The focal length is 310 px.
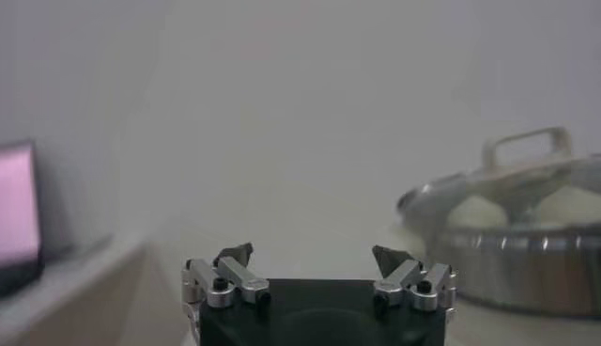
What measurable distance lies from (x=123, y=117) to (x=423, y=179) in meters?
0.64

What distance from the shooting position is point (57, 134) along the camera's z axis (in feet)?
2.09

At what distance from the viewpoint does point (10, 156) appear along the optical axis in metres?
0.62

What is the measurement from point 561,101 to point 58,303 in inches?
37.22

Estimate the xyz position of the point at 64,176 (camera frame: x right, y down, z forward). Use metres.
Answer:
(-0.501, 0.004, 0.646)

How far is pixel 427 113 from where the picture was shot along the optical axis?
0.63 metres

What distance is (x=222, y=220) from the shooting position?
658 millimetres

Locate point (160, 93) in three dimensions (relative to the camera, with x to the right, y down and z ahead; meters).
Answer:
(-0.291, -0.165, 0.631)

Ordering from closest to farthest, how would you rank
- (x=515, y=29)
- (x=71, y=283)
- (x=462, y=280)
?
1. (x=462, y=280)
2. (x=71, y=283)
3. (x=515, y=29)

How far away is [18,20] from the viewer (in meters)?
0.62

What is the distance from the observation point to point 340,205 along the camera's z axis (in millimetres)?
656

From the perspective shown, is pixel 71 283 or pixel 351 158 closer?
pixel 71 283

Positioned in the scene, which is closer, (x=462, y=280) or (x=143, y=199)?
(x=462, y=280)

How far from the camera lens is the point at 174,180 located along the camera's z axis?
648mm

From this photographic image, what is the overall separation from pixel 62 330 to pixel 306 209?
604 millimetres

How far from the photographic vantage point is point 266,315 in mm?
140

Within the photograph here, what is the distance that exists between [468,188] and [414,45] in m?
0.32

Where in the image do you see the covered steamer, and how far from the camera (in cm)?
(526, 268), 24.4 cm
